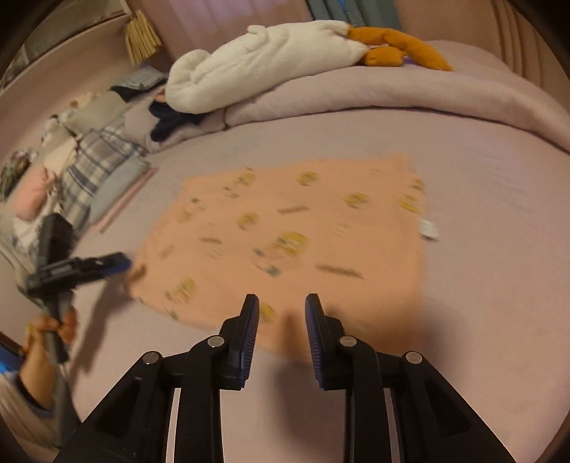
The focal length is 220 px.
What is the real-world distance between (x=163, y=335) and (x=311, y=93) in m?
0.475

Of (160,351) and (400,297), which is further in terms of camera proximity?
(160,351)

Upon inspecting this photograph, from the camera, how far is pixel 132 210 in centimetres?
45.5

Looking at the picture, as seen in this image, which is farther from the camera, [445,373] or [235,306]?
[235,306]

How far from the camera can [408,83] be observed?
271 mm

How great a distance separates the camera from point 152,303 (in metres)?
0.222

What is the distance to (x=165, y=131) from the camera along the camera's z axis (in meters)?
0.578

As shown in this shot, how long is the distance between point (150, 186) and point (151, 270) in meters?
0.368

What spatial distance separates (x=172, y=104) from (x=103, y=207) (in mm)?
340

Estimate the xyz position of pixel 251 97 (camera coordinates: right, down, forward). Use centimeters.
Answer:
(-7.9, -35.0, 43.6)

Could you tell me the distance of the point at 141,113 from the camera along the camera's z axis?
2.051 ft

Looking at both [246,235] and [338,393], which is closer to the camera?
[338,393]

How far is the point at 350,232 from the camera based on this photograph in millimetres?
193

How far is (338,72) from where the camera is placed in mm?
362

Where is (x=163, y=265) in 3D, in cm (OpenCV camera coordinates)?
(-15.2, 2.5, 24.5)

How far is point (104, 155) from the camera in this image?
0.589 meters

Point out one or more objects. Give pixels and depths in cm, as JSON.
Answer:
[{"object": "rolled lilac quilt", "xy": [392, 100], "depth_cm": 29.8}, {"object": "white plush toy", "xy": [256, 72], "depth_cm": 36.1}, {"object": "white tag", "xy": [428, 228], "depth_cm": 17.4}]

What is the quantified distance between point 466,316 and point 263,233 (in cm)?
20.7
